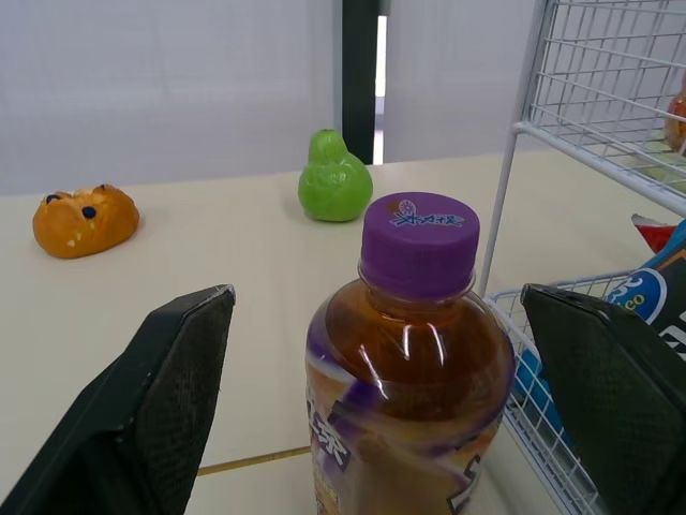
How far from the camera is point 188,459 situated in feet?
0.231

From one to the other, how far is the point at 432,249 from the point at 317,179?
32.7 cm

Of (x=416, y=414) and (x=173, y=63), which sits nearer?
(x=416, y=414)

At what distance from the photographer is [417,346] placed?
0.102 m

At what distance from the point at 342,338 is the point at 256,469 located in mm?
136

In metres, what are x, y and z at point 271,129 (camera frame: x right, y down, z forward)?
(-0.114, -0.198, 0.659)

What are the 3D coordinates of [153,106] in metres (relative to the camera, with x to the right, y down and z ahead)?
(-0.270, -0.211, 0.593)

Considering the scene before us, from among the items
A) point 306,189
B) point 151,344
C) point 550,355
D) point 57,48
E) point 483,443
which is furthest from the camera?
point 57,48

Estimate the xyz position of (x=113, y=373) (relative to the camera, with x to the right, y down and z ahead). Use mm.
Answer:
(-34, 18, 62)

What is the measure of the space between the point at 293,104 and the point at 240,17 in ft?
0.446

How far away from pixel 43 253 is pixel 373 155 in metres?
0.496

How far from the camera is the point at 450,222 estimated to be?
9.7 cm

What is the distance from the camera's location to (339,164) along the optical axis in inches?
15.93

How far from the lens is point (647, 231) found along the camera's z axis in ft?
0.783

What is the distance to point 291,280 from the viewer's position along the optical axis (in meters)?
0.341

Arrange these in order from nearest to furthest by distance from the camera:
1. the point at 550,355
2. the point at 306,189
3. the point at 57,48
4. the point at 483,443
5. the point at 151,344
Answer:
the point at 151,344 < the point at 550,355 < the point at 483,443 < the point at 306,189 < the point at 57,48

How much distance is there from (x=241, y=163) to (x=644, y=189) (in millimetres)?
618

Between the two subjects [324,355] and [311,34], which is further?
[311,34]

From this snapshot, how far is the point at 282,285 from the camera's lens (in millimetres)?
333

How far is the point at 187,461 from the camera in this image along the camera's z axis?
7.0 cm

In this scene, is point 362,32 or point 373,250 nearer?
point 373,250

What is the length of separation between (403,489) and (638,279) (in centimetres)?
14.5

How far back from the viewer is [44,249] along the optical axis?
1.198 ft
